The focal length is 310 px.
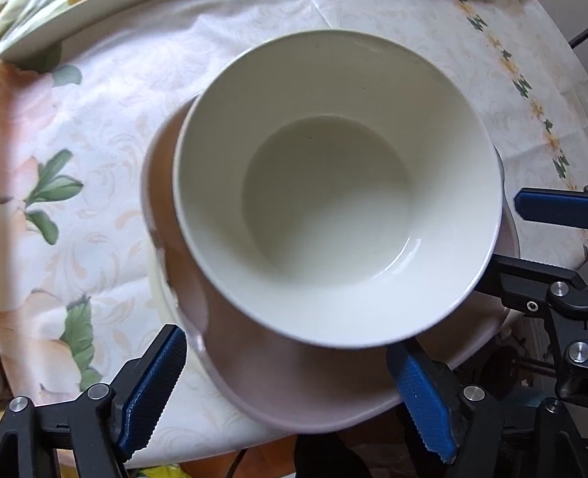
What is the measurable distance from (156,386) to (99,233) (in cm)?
14.7

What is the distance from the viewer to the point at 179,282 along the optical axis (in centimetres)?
10.7

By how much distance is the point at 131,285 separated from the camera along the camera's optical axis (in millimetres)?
180

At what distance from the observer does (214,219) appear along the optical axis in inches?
4.30

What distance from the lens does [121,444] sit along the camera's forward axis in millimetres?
54

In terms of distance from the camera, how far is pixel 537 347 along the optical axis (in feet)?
2.743

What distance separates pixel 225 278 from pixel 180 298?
27mm

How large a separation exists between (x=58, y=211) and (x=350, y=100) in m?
0.211

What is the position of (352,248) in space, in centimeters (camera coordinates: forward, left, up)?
(13.7, -2.6, -0.4)

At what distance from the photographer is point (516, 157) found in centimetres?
22.6

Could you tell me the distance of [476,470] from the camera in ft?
0.141

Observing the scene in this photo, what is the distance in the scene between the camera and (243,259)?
0.388ft

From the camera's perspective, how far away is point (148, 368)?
0.260ft

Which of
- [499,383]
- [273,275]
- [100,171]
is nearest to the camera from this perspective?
[273,275]

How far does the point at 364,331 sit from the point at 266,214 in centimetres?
6.9

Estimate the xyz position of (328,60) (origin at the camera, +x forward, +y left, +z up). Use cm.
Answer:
(10.7, -1.4, 7.0)

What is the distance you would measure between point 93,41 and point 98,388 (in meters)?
0.299

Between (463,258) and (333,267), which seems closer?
(463,258)

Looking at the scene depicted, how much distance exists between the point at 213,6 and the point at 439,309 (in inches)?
11.44

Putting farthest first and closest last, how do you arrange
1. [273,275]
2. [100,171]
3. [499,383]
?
[499,383] → [100,171] → [273,275]

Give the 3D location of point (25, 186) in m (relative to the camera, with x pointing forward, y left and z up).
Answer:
(0.181, 0.219, 0.046)

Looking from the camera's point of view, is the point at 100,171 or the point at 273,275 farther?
the point at 100,171

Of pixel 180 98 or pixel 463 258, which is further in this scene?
pixel 180 98
